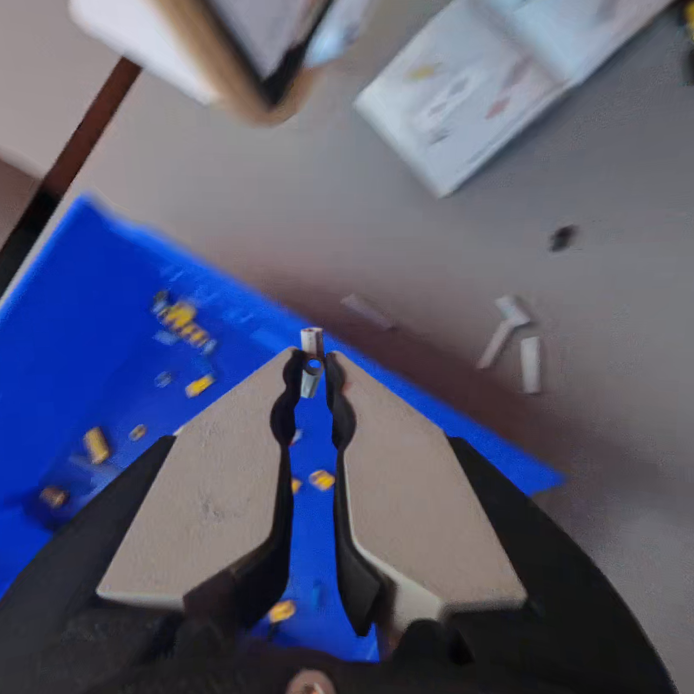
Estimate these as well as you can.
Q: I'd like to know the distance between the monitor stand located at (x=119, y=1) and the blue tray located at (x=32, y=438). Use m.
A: approx 0.334 m
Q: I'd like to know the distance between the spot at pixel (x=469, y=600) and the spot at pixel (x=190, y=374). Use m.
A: approx 0.276 m
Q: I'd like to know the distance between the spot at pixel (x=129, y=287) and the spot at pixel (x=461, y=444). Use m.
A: approx 0.261 m
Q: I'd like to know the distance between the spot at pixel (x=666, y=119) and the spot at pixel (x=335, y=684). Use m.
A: approx 0.440 m
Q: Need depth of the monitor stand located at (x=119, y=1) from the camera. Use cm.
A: 35.3 cm or so.
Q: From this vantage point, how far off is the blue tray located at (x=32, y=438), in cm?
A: The camera is 26.1 cm from the blue tray located at (x=32, y=438).
